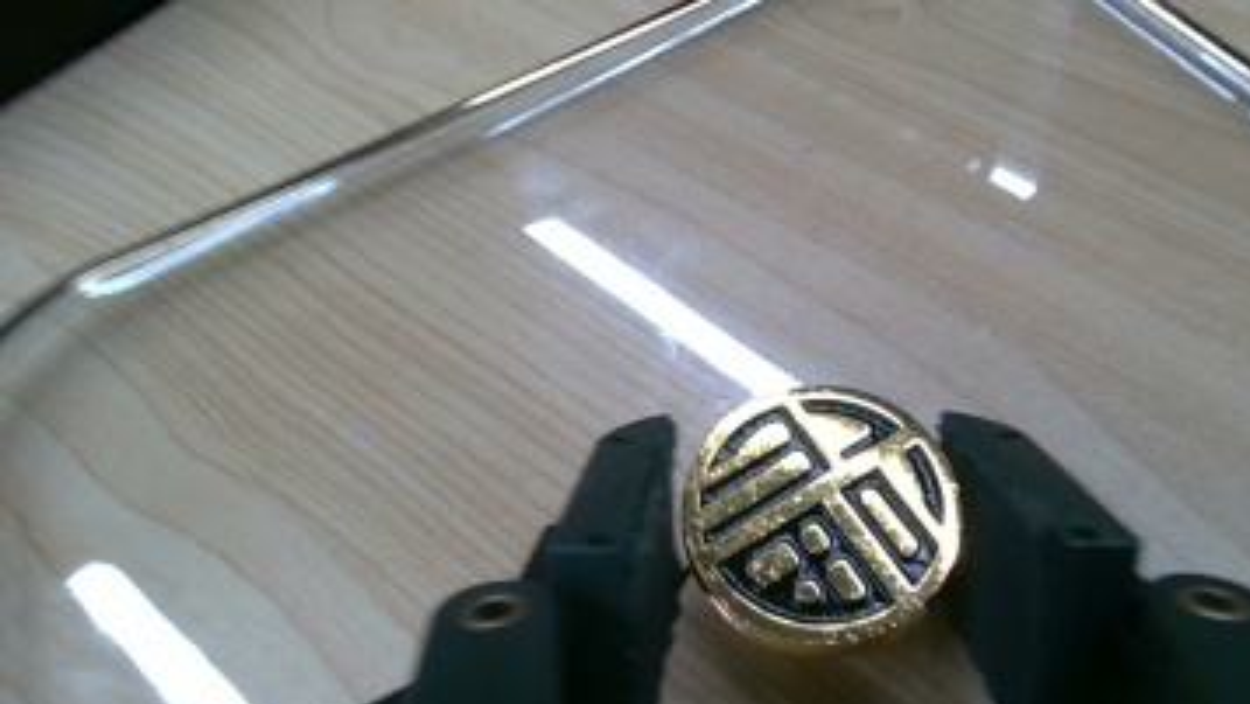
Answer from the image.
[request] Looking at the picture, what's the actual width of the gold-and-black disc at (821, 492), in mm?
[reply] 27 mm
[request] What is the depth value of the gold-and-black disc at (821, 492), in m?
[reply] 0.077 m
